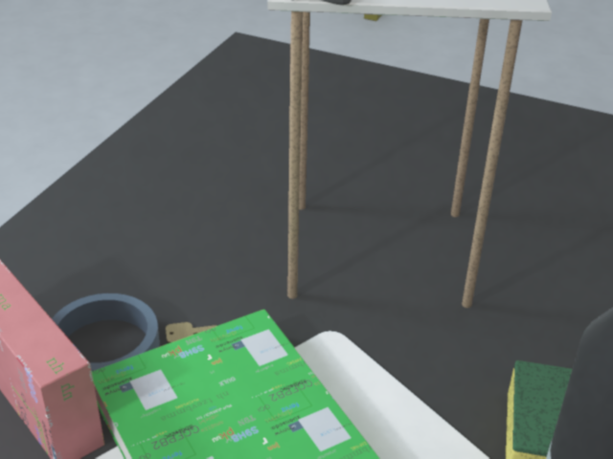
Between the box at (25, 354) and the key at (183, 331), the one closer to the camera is the box.
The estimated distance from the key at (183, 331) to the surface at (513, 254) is 33.0 cm.
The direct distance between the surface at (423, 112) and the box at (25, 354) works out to 61.7 cm.
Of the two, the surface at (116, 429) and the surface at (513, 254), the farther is the surface at (513, 254).
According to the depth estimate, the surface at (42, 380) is 61.7 cm from the camera.
